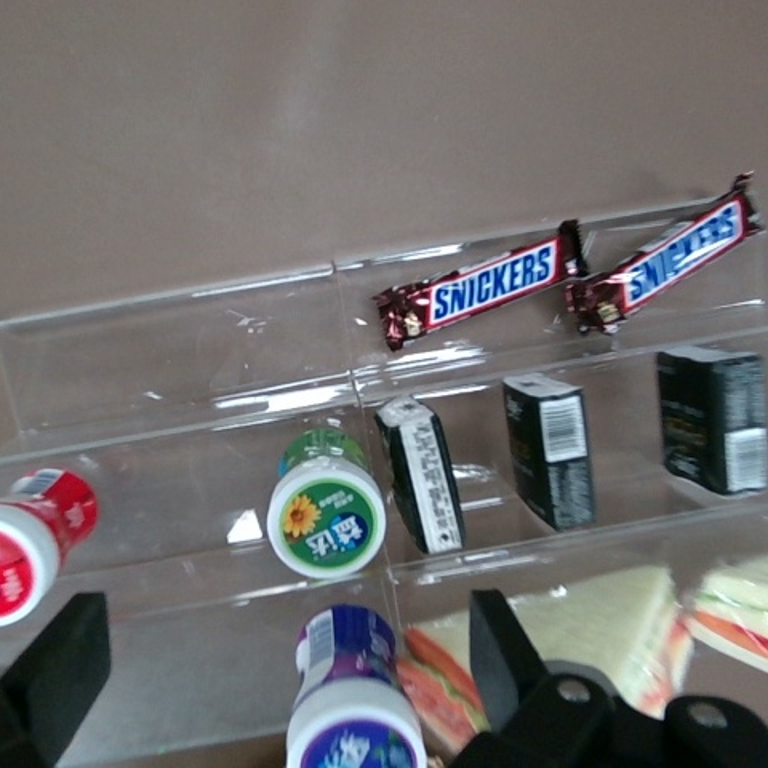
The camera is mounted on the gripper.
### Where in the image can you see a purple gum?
<351, 712>

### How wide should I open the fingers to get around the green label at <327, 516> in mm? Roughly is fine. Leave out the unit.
44

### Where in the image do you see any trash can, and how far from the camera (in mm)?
not in this picture

